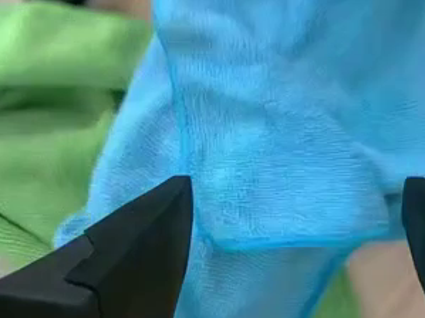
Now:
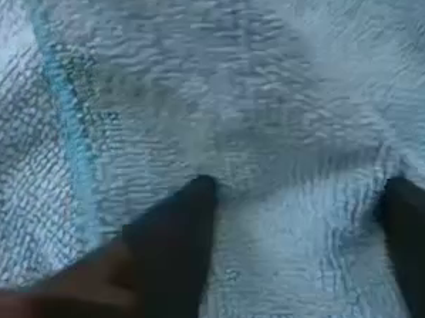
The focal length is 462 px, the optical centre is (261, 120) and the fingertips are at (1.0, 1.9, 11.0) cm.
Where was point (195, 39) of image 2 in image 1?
[243, 74]
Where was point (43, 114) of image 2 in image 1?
[172, 115]
